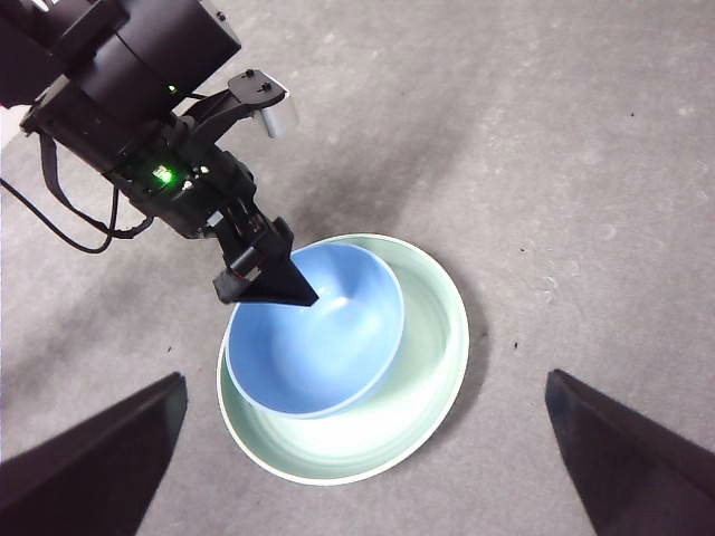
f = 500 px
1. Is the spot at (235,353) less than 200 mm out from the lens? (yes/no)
No
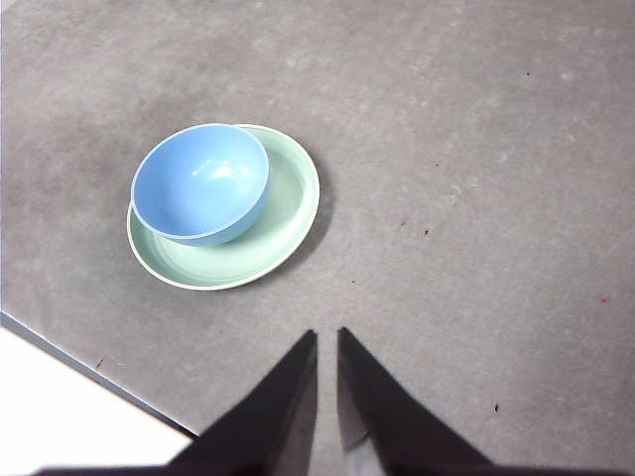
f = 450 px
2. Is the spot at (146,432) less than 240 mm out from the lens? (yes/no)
No
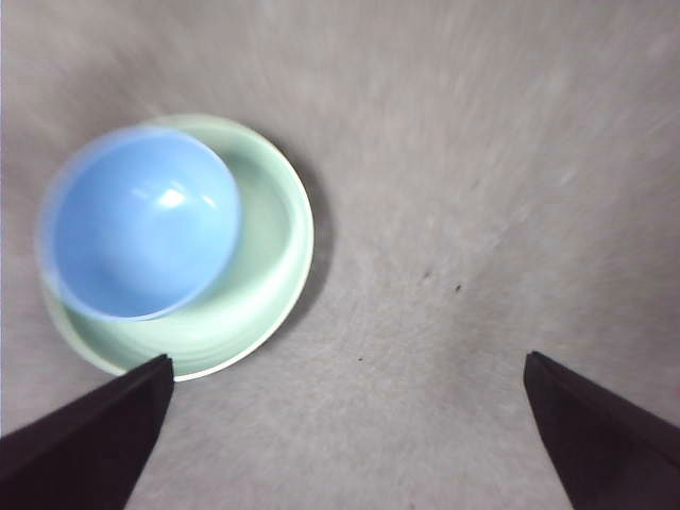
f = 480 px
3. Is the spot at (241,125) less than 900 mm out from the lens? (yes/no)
Yes
